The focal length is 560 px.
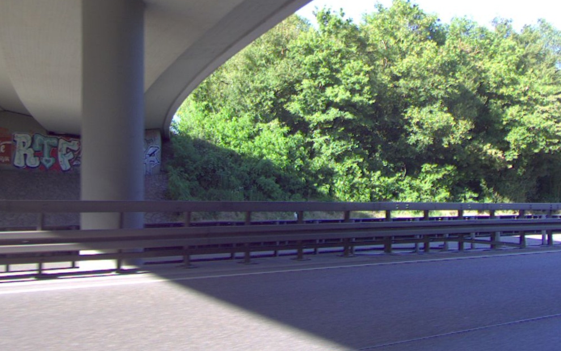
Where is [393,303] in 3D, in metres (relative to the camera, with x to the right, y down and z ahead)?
(1.40, 1.55, 7.33)

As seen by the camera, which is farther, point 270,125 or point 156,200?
point 270,125

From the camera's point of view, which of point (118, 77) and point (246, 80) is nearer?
point (118, 77)

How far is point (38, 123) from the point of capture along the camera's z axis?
96.5 feet

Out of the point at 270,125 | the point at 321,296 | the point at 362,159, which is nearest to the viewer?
the point at 321,296

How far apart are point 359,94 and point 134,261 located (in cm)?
2885

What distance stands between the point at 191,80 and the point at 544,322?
57.2 ft

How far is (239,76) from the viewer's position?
3705 cm

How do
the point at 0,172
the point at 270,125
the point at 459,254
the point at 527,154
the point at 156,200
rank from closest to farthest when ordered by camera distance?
the point at 156,200 → the point at 459,254 → the point at 0,172 → the point at 270,125 → the point at 527,154

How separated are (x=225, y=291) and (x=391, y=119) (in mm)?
37606

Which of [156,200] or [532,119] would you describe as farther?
[532,119]

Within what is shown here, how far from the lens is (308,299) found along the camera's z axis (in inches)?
289

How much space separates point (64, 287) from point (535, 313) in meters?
5.93

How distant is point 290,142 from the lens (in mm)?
36556

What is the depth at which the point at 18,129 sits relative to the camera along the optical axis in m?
28.6

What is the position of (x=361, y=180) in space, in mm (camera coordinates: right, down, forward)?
(5116, 284, 37484)

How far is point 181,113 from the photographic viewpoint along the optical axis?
4461 centimetres

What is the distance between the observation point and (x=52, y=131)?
98.5 feet

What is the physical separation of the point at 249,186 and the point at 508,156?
76.2 ft

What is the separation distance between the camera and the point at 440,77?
39.6 m

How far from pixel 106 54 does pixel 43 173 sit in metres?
20.8

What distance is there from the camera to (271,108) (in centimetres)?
4024

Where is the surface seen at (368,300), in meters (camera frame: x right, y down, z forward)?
(1.11, 1.56, 7.46)
